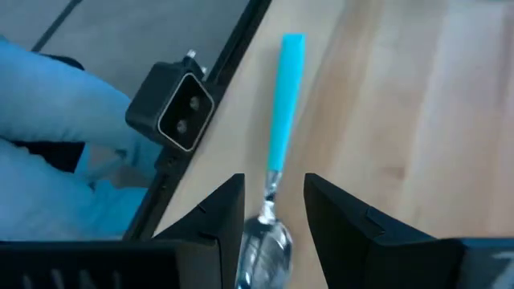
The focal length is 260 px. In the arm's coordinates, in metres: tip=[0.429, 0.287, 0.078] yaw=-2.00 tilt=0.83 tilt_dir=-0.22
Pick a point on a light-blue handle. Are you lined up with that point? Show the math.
Light-blue handle: at (286, 95)
Where the gripper would land if it went straight down: (295, 216)
Gap right in the image: about 0.000 m
Gap up in the image: about 0.084 m
Image right, in the arm's axes = (cos(yaw), sin(yaw)) = (cos(-2.00), sin(-2.00)) = (-0.416, -0.909)
Image up, in the arm's axes = (-sin(yaw), cos(yaw)) = (0.909, -0.416)
Move = gap right * image right + gap up * image up = 0.000 * (-0.416, -0.909) + 0.084 * (0.909, -0.416) = (0.076, -0.035) m
Target = tip + move = (0.429, 0.287) + (0.076, -0.035) = (0.505, 0.252) m
Length of the move = sqrt(0.076^2 + (-0.035)^2) = 0.084 m
Lined up (within 0.02 m)? 0.084 >= 0.02, so no
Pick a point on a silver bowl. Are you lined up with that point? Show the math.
Silver bowl: at (265, 240)
Where the gripper would land if it went straight down: (295, 216)
Gap right in the image: about -0.018 m
Gap up in the image: about -0.015 m
Image right, in the arm's axes = (cos(yaw), sin(yaw)) = (cos(-2.00), sin(-2.00)) = (-0.416, -0.909)
Image up, in the arm's axes = (-sin(yaw), cos(yaw)) = (0.909, -0.416)
Move = gap right * image right + gap up * image up = -0.018 * (-0.416, -0.909) + (-0.015) * (0.909, -0.416) = (-0.006, 0.023) m
Target = tip + move = (0.429, 0.287) + (-0.006, 0.023) = (0.423, 0.310) m
Length of the move = sqrt((-0.006)^2 + 0.023^2) = 0.024 m
Lined up (within 0.02 m)? 0.024 >= 0.02, so no
